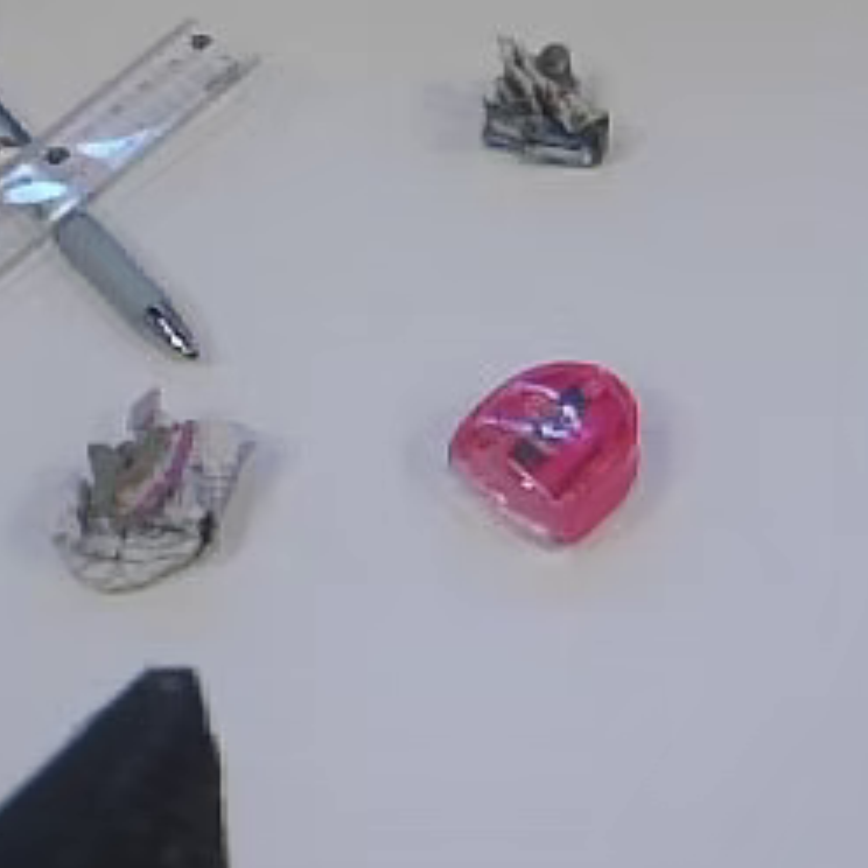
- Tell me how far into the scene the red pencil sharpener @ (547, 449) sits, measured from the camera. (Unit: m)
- Its depth is about 0.381 m.
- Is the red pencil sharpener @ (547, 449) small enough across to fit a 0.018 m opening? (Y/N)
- N
